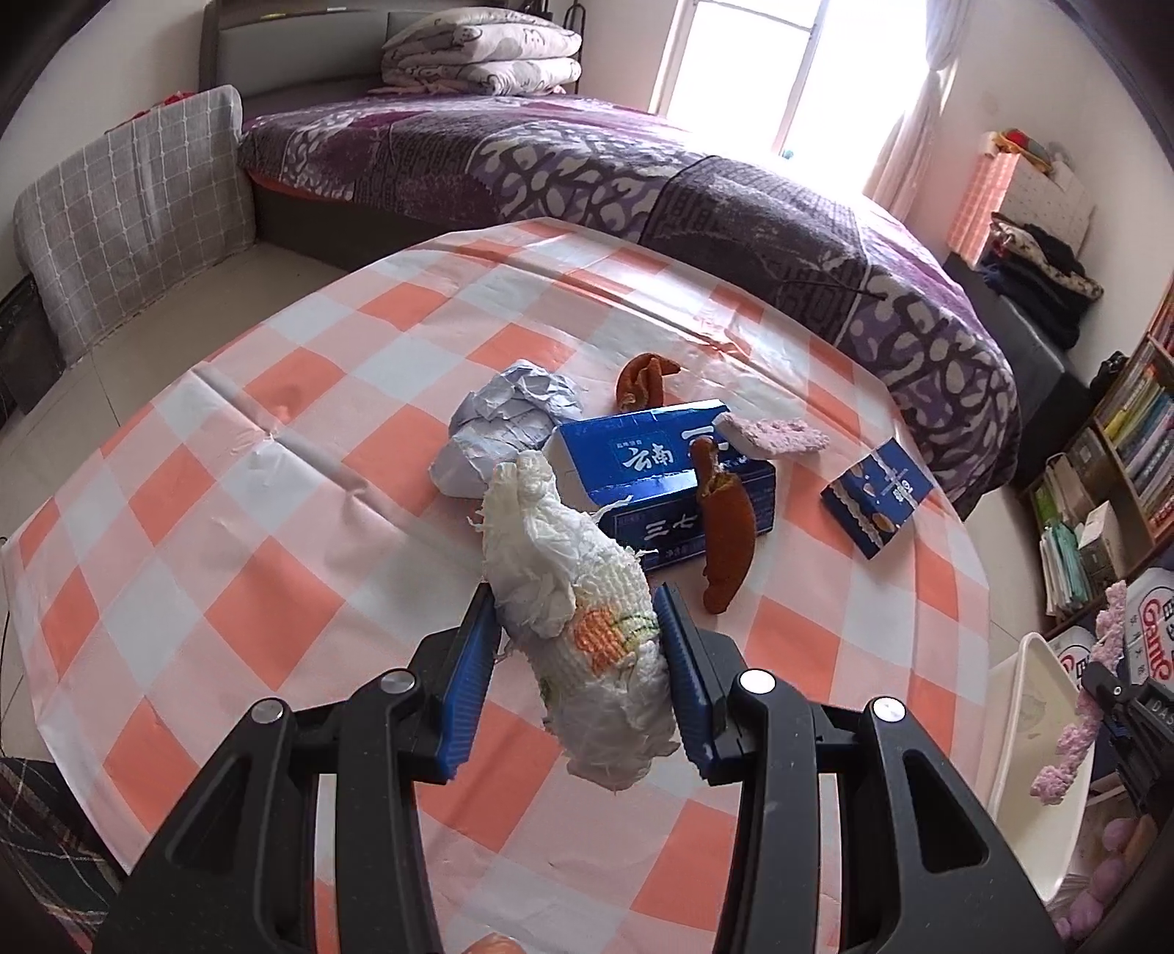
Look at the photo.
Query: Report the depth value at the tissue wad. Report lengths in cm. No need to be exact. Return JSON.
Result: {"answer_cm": 10}
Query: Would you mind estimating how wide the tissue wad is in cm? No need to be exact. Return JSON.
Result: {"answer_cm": 4}
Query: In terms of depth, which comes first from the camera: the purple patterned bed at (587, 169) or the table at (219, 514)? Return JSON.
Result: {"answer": "table"}
